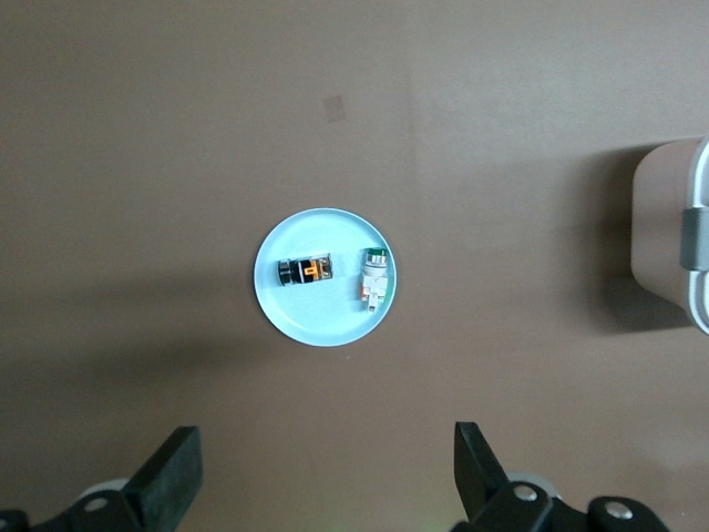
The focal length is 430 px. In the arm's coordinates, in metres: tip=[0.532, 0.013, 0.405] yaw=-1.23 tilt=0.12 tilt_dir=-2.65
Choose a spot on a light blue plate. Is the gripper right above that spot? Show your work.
Light blue plate: pixel (321, 313)
Where the gripper would land: (344, 252)
Offset right in the image: about -0.033 m
Offset up in the image: about -0.083 m
Image right, in the arm's axes = (cos(yaw), sin(yaw)) = (cos(-1.23), sin(-1.23)) = (0.334, -0.942)
Image up, in the arm's axes = (-sin(yaw), cos(yaw)) = (0.942, 0.334)
Move = offset right * image right + offset up * image up = -0.033 * (0.334, -0.942) + (-0.083) * (0.942, 0.334) = (-0.089, 0.003) m
Goal = tip + move = (0.532, 0.013) + (-0.089, 0.003) = (0.443, 0.016) m
Distance to move = sqrt((-0.089)^2 + 0.003^2) = 0.089 m
Lined up (within 0.02 m)? 0.089 >= 0.02, so no
